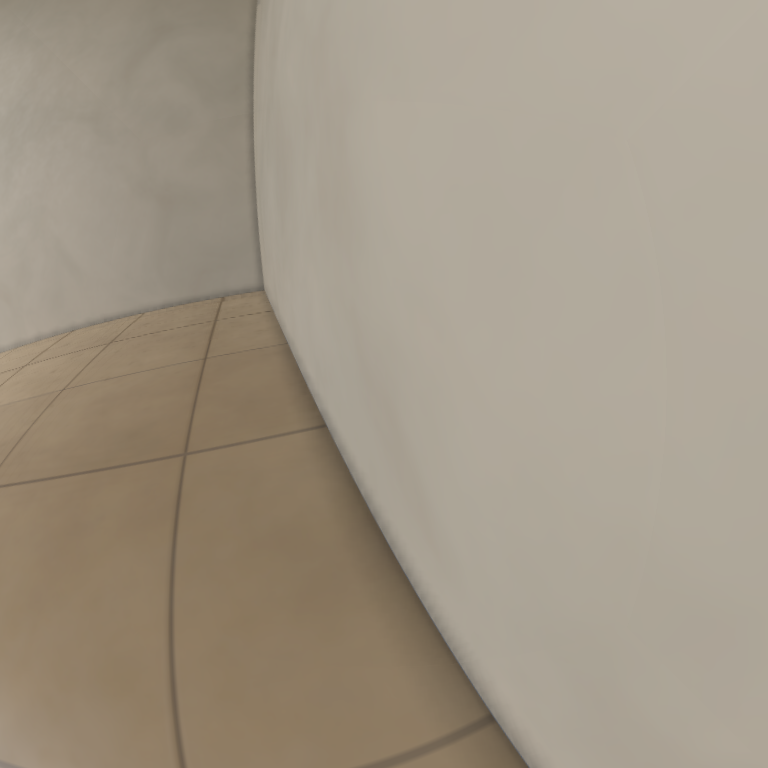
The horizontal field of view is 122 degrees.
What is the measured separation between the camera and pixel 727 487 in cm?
4.6

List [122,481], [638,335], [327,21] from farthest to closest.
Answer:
[122,481] > [327,21] > [638,335]

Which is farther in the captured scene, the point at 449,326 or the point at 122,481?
the point at 122,481

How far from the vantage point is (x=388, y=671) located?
18.9 cm

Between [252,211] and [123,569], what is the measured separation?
5.096ft

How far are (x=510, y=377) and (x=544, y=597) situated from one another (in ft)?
0.269

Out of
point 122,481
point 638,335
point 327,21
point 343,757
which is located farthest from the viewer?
point 122,481

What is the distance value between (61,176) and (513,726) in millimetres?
2090

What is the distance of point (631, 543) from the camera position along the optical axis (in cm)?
7.1

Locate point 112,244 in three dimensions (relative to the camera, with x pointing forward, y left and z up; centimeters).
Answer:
(121.4, 122.4, 62.9)

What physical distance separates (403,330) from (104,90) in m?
1.953

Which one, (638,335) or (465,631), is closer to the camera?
(638,335)

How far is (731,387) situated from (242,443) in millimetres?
484

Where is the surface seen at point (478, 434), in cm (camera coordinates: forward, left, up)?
(13.6, -3.7, -2.0)

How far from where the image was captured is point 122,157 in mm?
1072

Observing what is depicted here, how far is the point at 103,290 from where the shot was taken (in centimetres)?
127.1

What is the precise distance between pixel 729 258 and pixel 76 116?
206.3 cm

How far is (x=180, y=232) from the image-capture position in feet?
4.366

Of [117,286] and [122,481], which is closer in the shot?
[122,481]

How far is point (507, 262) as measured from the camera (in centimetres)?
10.1

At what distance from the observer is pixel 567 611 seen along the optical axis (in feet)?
0.309

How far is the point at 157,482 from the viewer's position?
36.8cm

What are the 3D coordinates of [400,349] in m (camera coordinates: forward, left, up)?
(0.194, -0.009, 0.019)
